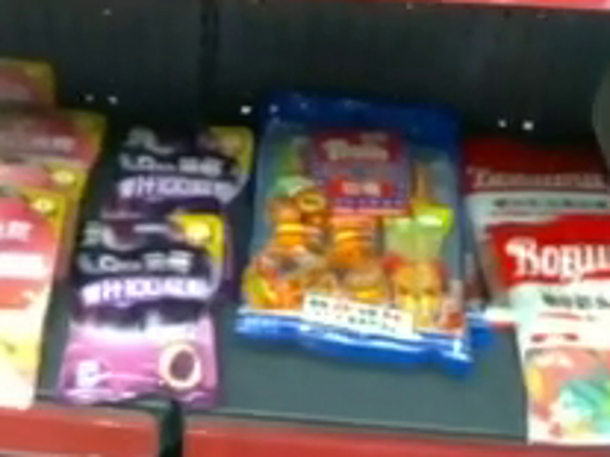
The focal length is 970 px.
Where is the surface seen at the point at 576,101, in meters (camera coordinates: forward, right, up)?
(0.835, 0.221, 0.106)

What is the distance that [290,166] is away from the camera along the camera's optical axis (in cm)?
75.4

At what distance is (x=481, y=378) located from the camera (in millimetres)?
696

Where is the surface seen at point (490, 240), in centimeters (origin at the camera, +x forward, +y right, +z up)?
(73.6, 13.2, -0.8)

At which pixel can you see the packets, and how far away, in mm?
(131, 263), 708 mm

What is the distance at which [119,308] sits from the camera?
2.232 feet

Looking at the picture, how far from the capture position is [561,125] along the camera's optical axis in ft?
2.797

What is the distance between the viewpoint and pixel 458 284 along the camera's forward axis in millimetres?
715

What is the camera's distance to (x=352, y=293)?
27.27 inches

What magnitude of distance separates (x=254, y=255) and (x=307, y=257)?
3.8cm

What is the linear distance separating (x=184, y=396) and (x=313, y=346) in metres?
0.096

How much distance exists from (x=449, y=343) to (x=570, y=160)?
0.219 meters

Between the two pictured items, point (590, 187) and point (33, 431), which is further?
point (590, 187)

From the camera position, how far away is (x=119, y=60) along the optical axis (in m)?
0.797

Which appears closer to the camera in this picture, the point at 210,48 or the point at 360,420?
the point at 360,420

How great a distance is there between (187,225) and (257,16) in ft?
0.580

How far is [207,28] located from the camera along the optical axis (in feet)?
2.518
